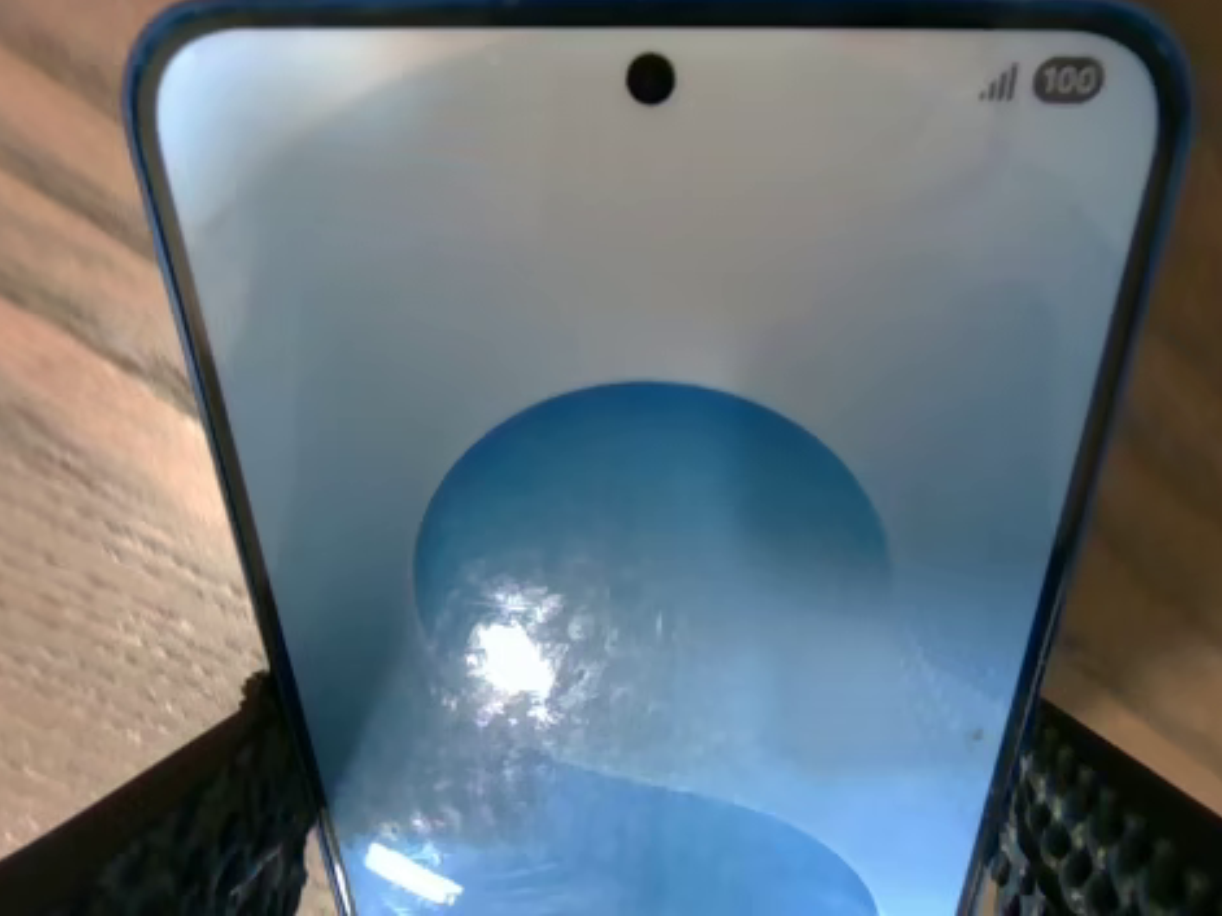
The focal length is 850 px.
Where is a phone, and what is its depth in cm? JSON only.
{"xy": [655, 268], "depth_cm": 6.3}
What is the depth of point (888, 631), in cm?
7.7
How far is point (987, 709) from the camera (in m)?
0.081
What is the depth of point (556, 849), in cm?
9.1
